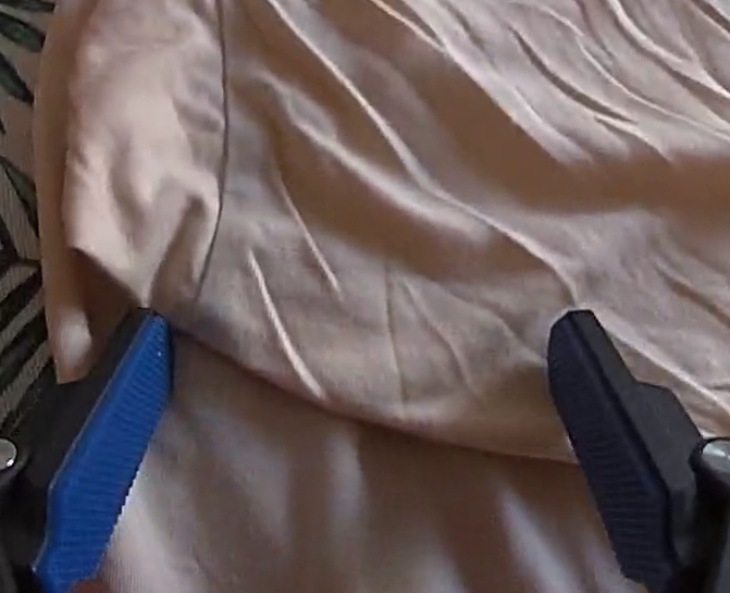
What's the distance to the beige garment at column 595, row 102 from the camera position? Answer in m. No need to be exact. About 0.14 metres
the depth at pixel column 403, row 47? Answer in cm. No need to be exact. About 14 centimetres
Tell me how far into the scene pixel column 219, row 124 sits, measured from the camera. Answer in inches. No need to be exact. About 5 inches
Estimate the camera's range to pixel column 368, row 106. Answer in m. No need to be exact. About 0.13 metres
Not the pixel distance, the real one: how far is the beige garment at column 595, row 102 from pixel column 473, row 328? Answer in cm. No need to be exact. About 6 centimetres
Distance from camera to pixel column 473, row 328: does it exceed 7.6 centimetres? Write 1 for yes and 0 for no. 1
